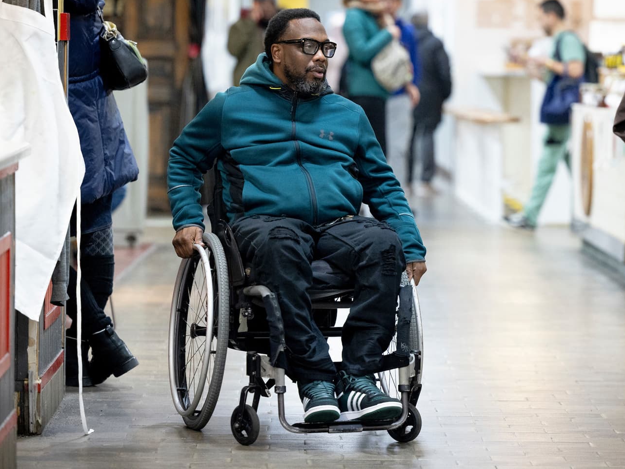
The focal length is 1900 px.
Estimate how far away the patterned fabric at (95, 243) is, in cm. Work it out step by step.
Opposite edges: (80, 241), (113, 241)
Physical size ≈ 11.0 cm
Size in the image = 113 − 80 = 33 px
Depth = focal length × physical size ÷ size in the image = 1900 × 11.0 ÷ 33 = 633.3 cm
